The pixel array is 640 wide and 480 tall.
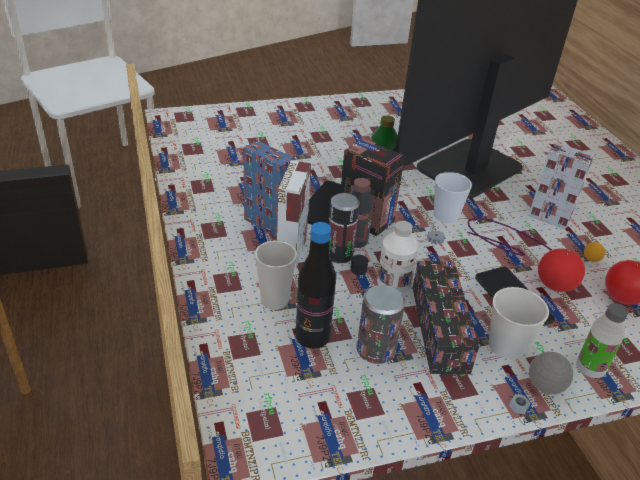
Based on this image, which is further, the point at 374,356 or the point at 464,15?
the point at 464,15

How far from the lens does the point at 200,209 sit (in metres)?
1.389

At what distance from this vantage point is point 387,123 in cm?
142.4

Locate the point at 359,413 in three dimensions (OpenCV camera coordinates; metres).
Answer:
(0.060, 0.264, 1.011)

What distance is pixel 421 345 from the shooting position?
44.36 inches

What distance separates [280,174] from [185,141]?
456 millimetres

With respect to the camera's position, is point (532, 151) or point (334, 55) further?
point (334, 55)

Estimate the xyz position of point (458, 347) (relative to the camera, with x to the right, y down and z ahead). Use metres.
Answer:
(0.217, 0.168, 1.040)

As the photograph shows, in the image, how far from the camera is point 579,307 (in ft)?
4.014

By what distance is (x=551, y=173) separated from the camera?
1.358 meters

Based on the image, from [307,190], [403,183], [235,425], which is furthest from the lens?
[403,183]

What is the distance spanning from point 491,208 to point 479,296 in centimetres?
29.4

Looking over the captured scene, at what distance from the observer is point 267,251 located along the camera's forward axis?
1.155 meters

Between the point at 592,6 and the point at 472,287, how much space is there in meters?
0.977

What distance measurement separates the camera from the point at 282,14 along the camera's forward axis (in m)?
4.308

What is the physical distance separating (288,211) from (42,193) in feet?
4.941

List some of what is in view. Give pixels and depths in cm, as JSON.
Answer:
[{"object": "can", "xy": [380, 324], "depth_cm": 102.7}]

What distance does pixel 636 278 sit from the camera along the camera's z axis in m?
1.188
